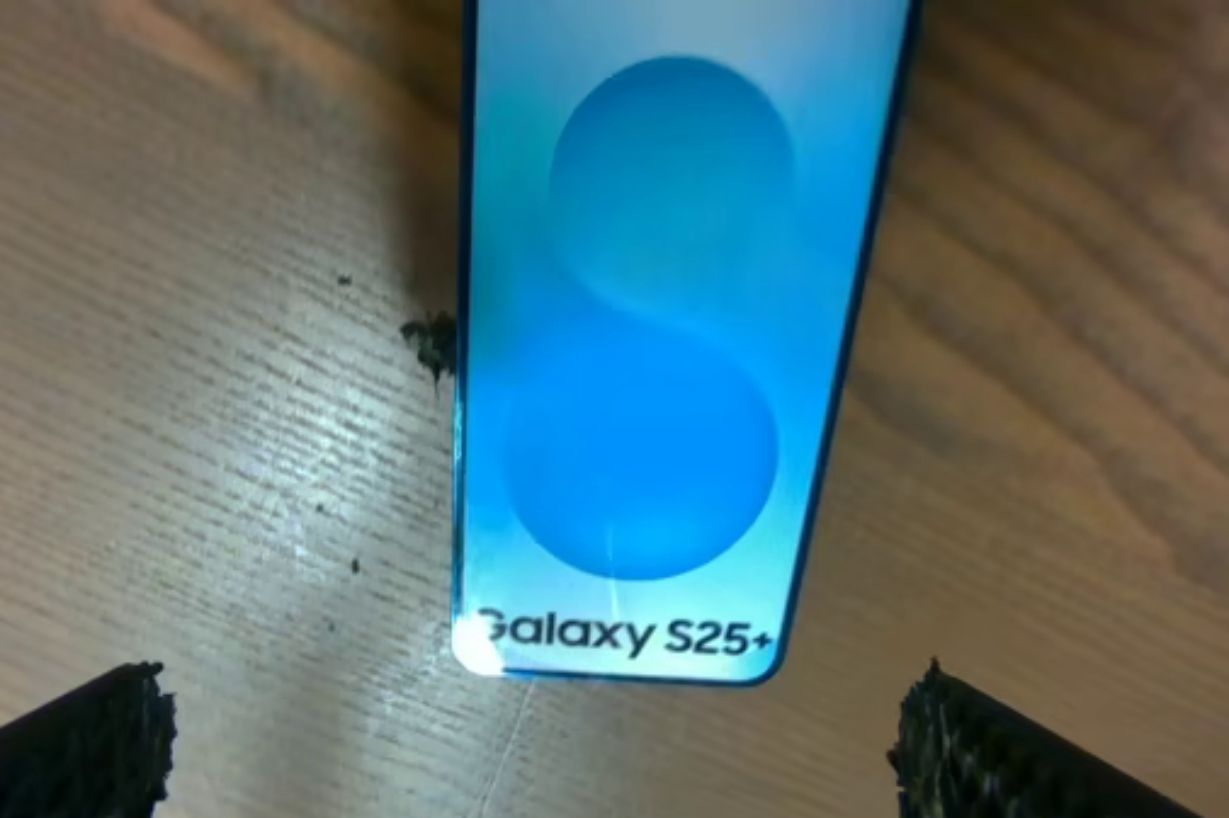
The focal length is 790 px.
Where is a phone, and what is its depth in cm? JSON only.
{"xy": [676, 120], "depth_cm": 13.5}
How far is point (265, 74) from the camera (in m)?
0.140
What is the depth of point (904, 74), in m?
0.133
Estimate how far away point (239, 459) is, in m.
0.169
